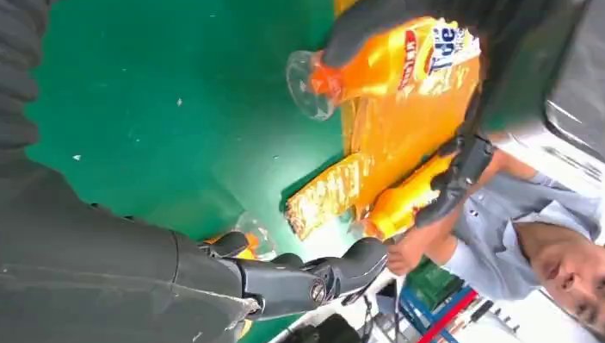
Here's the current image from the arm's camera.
Relative to the camera, is point (363, 225) nearer than point (41, 117)? nope
Relative to the camera, is point (454, 77) nearer than point (100, 197)? nope
I need the actual distance from point (454, 77) to point (363, 225), not the on-screen one. approx. 11 inches
